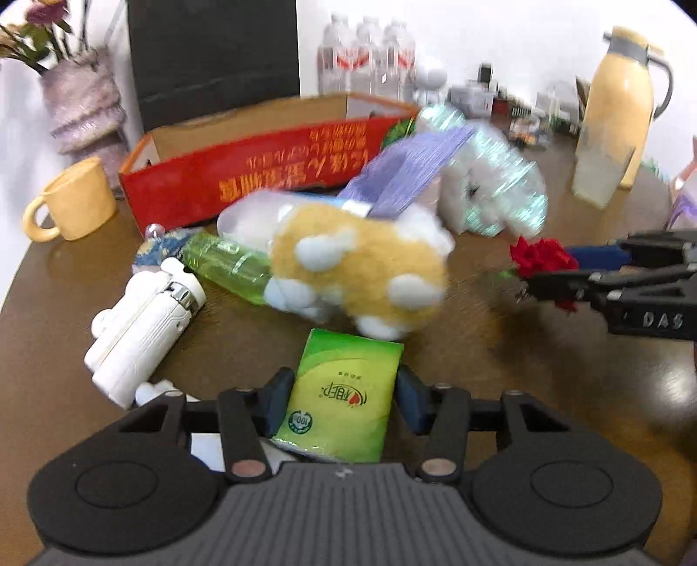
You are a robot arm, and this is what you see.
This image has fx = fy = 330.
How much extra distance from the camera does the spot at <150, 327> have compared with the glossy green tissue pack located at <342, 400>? 3.2cm
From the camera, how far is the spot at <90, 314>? 21.1cm
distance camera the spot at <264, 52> 37.7cm
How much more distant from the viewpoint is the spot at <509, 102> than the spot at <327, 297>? 52.1cm
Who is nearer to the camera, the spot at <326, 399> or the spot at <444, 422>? the spot at <444, 422>
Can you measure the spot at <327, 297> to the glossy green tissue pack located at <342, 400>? 5.7cm
